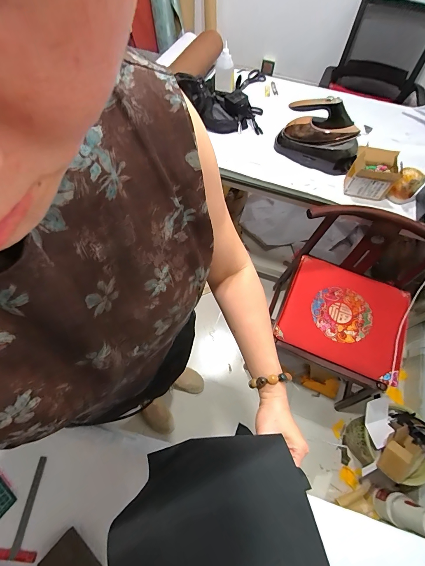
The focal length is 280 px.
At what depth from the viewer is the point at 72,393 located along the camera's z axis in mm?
236

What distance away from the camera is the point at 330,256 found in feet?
5.448

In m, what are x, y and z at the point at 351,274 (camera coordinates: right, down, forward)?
(0.559, -0.036, 1.118)

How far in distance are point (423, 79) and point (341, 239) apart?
1.093m

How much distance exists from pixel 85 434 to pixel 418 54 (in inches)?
95.20

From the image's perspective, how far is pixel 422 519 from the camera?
911 mm

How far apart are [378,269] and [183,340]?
1321 mm

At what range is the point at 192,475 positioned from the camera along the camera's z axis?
38.3 centimetres

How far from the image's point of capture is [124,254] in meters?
0.233

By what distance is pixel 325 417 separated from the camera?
1299mm

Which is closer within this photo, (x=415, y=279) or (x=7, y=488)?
(x=7, y=488)

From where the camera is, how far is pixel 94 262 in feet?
0.680

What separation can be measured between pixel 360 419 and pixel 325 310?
479 mm

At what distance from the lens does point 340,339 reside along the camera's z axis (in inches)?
39.59

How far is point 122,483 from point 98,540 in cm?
9.8

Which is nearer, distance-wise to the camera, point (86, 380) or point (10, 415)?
point (10, 415)

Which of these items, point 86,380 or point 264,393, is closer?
point 86,380

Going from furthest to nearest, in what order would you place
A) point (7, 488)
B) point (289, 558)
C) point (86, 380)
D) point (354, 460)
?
point (354, 460), point (7, 488), point (289, 558), point (86, 380)

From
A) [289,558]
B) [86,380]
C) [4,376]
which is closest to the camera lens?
[4,376]

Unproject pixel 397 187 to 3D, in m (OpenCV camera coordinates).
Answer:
(0.619, -0.320, 0.929)

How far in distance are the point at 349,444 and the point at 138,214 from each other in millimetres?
1413

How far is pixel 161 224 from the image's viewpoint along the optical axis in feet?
0.853

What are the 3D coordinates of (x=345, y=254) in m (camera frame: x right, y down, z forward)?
(0.848, -0.185, 1.764)
